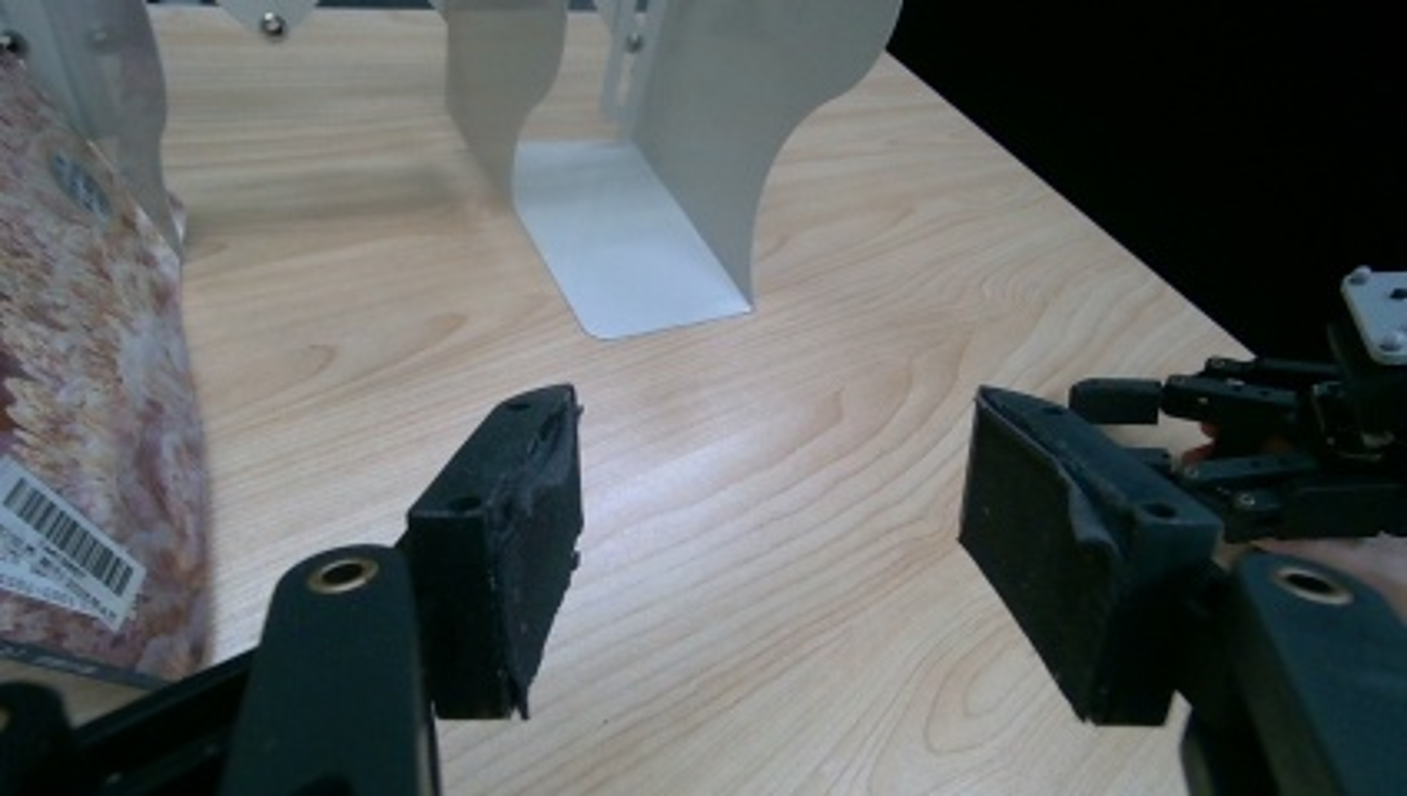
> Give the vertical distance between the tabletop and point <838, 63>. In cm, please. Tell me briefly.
Its height is 11.4 centimetres.
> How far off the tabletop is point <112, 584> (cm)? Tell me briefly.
It's 3.2 centimetres up.
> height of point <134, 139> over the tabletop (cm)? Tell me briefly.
Its height is 3.7 centimetres.
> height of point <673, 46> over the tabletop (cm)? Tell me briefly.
It's 6.2 centimetres up.
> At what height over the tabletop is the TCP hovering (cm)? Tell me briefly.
The drop is 13.2 centimetres.
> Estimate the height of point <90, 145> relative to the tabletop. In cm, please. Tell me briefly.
Its height is 3.1 centimetres.
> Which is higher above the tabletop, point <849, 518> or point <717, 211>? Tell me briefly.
Point <717, 211> is higher.
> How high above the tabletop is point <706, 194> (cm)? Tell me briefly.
Its height is 2.1 centimetres.
